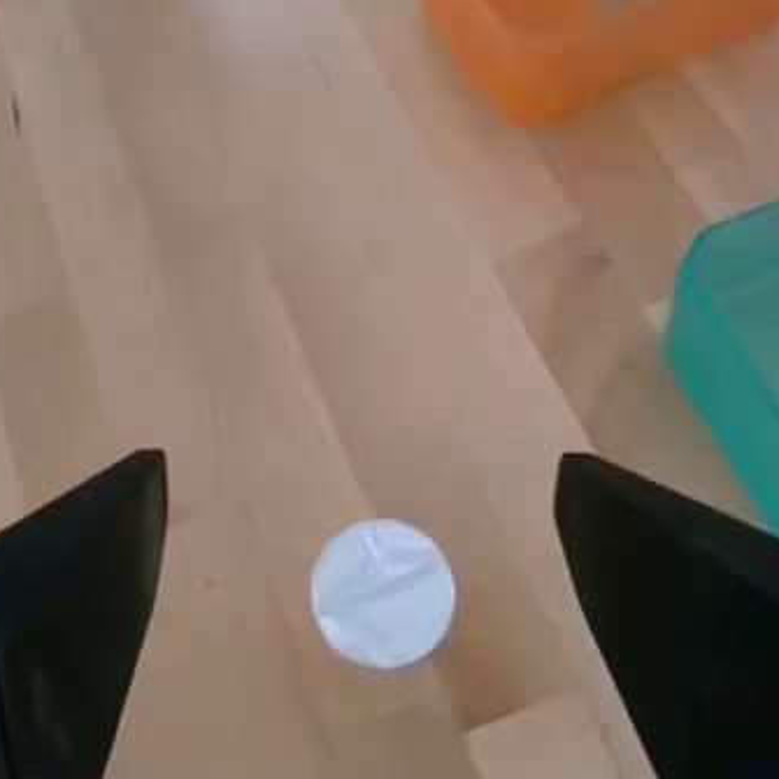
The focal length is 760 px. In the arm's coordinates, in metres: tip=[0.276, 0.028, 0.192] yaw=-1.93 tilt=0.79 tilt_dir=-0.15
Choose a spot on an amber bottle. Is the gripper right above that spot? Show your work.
Amber bottle: pixel (384, 591)
Spot straight below the gripper: (426, 594)
Gap right in the picture ~ -0.013 m
Gap up in the picture ~ 0.001 m
Picture right, in the arm's axes = (cos(yaw), sin(yaw)) = (cos(-1.93), sin(-1.93)) = (-0.352, -0.936)
Picture up, in the arm's axes = (-sin(yaw), cos(yaw)) = (0.936, -0.352)
Move = gap right * picture right + gap up * picture up = -0.013 * (-0.352, -0.936) + 0.001 * (0.936, -0.352) = (0.006, 0.012) m
Target = tip + move = (0.276, 0.028) + (0.006, 0.012) = (0.282, 0.040) m
Length of the move = sqrt(0.006**2 + 0.012**2) = 0.013 m
Lined up (within 0.02 m)? 0.013 < 0.02, so yes
